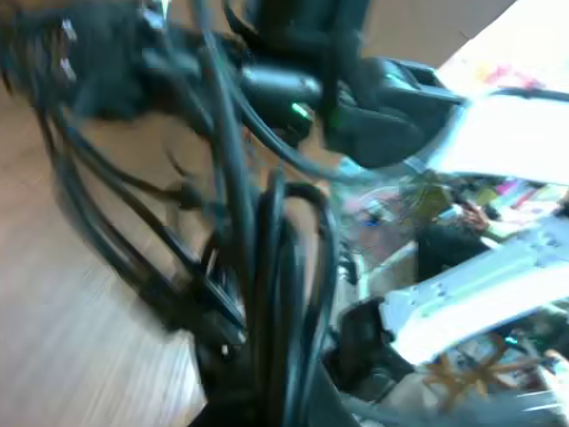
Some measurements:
pixel (249, 59) observed depth (millimetres): 238
farther of pixel (528, 305) and pixel (468, 367): pixel (468, 367)
pixel (307, 6) observed depth (millimetres): 217
pixel (548, 36) distance to camera (millimetres): 2085
pixel (362, 336) z-depth (millimetres): 433
pixel (559, 75) depth (millimetres): 2164
direct distance pixel (249, 59)–pixel (307, 6) (millimetres): 45
